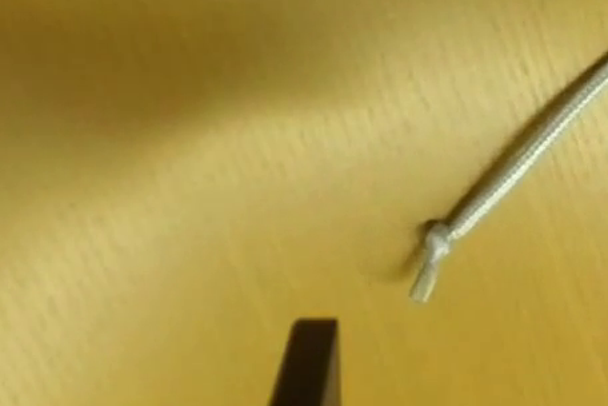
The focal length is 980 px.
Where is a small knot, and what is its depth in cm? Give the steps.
Position in the image: (436, 242)
Edges: (422, 302), (442, 222)
Apparent span = sqrt((442 - 422)**2 + (302 - 222)**2) = 82 px
Physical span ~ 2.9 cm
Depth = focal length * physical span / apparent span = 980 * 2.9 / 82 = 34.7 cm
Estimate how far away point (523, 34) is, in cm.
34.3
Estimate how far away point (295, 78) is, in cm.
32.5
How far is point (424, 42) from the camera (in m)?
0.334
